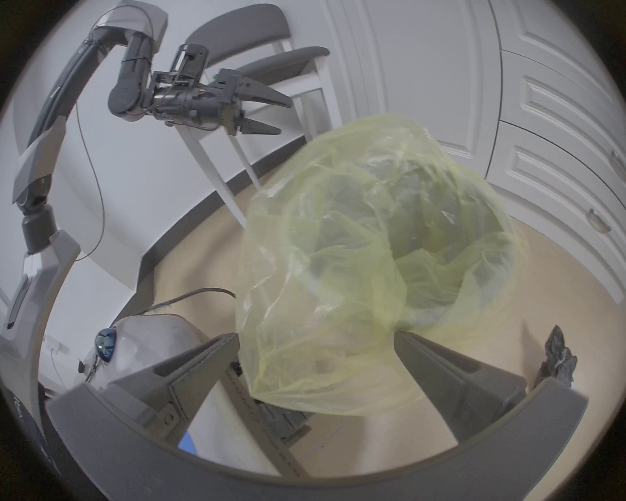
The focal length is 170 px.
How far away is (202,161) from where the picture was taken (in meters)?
0.330

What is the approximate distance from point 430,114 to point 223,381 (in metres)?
0.688

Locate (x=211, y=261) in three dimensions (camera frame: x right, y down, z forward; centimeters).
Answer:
(-38.0, 3.8, 57.2)

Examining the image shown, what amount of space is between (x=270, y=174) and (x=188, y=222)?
526 millimetres

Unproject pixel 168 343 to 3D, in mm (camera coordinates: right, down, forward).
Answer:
(-142, 90, 120)

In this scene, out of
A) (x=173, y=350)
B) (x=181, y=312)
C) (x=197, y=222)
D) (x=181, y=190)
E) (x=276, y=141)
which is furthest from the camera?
(x=276, y=141)

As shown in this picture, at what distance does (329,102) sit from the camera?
0.300 meters

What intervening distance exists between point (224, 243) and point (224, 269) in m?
0.144

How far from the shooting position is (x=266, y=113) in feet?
2.445

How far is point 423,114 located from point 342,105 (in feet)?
0.983

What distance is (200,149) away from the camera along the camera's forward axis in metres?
0.312

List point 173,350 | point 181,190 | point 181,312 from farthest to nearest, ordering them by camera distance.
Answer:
point 181,190 → point 181,312 → point 173,350

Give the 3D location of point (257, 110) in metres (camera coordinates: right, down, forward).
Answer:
(-0.126, -0.316, 0.297)

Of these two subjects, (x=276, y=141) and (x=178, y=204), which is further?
(x=276, y=141)

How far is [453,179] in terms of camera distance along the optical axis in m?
0.153

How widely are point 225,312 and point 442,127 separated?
795 millimetres

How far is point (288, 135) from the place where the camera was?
0.892 meters

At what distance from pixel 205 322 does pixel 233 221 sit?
43.7 centimetres

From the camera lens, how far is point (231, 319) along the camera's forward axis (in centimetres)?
39.5

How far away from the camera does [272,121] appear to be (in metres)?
0.789

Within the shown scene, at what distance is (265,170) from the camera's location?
919mm

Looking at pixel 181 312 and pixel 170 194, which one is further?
pixel 170 194

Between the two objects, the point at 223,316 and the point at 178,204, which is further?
the point at 178,204
